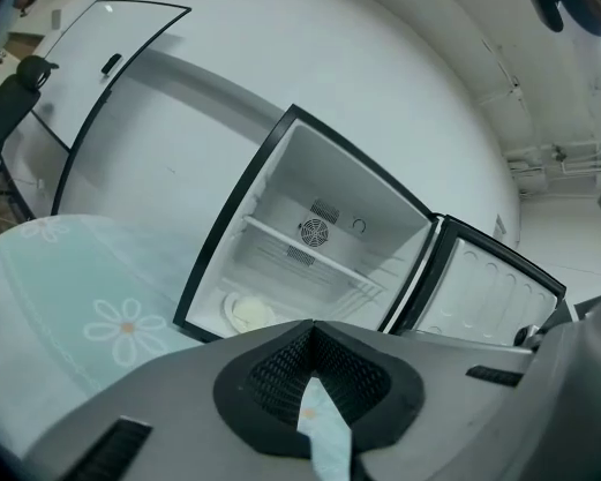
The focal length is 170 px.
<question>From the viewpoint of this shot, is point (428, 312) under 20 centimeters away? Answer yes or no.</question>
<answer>no</answer>
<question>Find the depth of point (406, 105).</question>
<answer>79.0 centimeters</answer>
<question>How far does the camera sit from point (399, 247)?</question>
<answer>39.3 centimeters</answer>
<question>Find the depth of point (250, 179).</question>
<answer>26.5 centimeters</answer>
